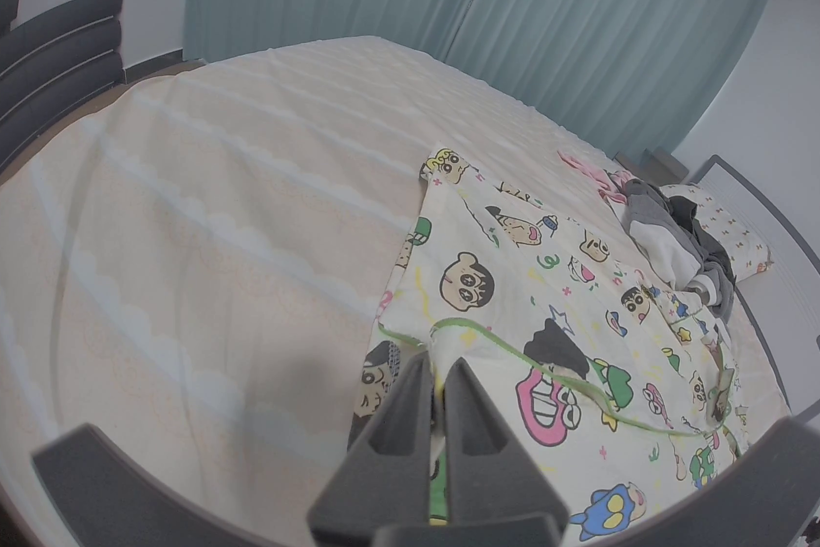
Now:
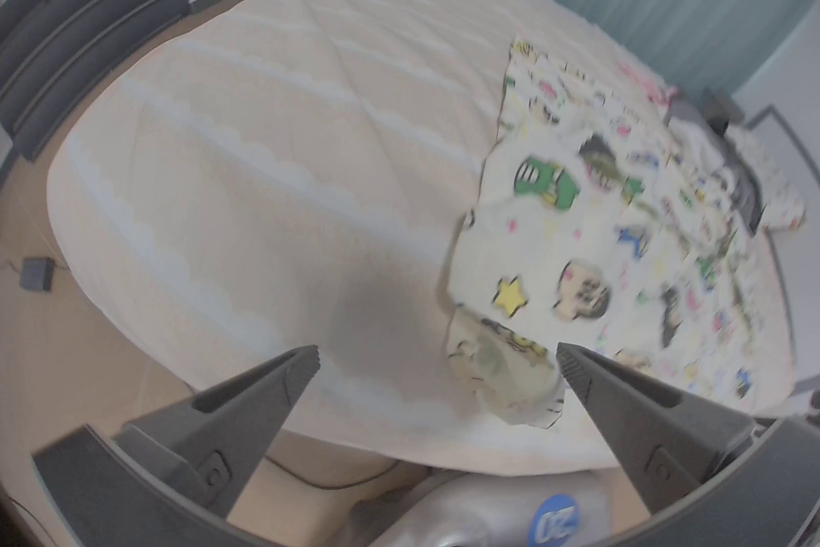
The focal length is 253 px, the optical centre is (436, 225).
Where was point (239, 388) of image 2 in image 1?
on the gripper
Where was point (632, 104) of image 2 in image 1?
[587, 223]
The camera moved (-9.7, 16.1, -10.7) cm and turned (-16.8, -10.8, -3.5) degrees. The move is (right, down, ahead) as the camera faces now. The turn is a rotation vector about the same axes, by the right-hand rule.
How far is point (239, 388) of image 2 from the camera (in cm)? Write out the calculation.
In image 1: it moves with the camera, so can't triangulate
Depth by eye ≈ 4.8 cm
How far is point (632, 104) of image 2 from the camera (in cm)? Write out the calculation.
In image 1: (587, 223)
Lens distortion: too large to triangulate
Depth by eye ≈ 40.3 cm
